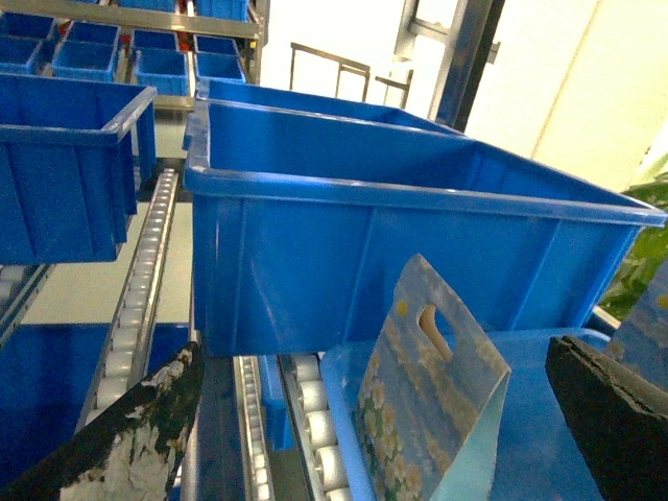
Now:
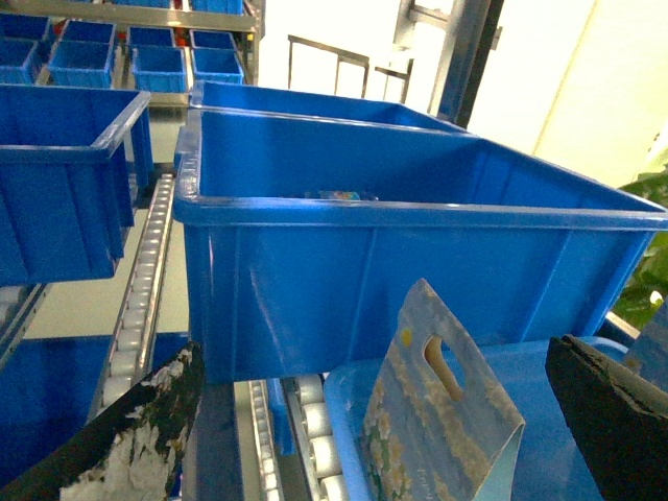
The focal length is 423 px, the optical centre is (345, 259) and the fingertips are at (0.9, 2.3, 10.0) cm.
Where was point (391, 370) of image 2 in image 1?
[387, 341]
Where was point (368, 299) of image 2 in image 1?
[366, 281]
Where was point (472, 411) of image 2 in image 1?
[462, 368]
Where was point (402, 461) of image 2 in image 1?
[395, 426]
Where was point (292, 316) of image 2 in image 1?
[293, 293]
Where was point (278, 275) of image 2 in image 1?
[281, 249]
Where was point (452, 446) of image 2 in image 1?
[443, 403]
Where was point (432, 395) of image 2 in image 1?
[426, 359]
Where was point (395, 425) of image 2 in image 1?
[388, 393]
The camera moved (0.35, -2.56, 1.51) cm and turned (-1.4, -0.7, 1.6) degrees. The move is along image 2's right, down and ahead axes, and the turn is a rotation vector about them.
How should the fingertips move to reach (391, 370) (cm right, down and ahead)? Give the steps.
Same point in image 1: (387, 341)
Lens distortion: small
With the camera's turn undone = (387, 341) rotated by (1.4, 0.7, -1.6) degrees = (394, 329)
Parallax in y = 329 − 370 = -41 px
Pixels from centre = 329 − 259 = 70 px
Depth = (focal length × move down − pixels from centre × move ahead) / parallax = (423 × (-2.56) − 70 × 1.51) / (-41) = (-1082.88 − 105.7) / (-41) = -1188.58 / (-41) = 29.0 cm
Right of the camera = (x − centre x) × depth / focal length = (391 − 345) × 29.0 / 423 = 3.2 cm
Down from the camera = (y − centre y) × depth / focal length = (370 − 259) × 29.0 / 423 = 7.6 cm
Offset = (right, down, depth) − fingertips = (3.2, 7.6, 29.0) − (0.9, 2.3, 10.0) = (2.3, 5.3, 19.0) cm
Would closing now pinch that exact spot? no
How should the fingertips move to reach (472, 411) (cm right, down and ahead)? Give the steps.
Same point in image 1: (462, 368)
Lens distortion: small
With the camera's turn undone = (462, 368) rotated by (1.4, 0.7, -1.6) degrees = (470, 354)
Parallax in y = 354 − 411 = -57 px
Pixels from centre = 354 − 259 = 95 px
Depth = (focal length × move down − pixels from centre × move ahead) / parallax = (423 × (-2.56) − 95 × 1.51) / (-57) = (-1082.88 − 143.45) / (-57) = -1226.33 / (-57) = 21.5 cm
Right of the camera = (x − centre x) × depth / focal length = (472 − 345) × 21.5 / 423 = 6.5 cm
Down from the camera = (y − centre y) × depth / focal length = (411 − 259) × 21.5 / 423 = 7.7 cm
Offset = (right, down, depth) − fingertips = (6.5, 7.7, 21.5) − (0.9, 2.3, 10.0) = (5.6, 5.4, 11.5) cm
Would closing now pinch that exact spot? no
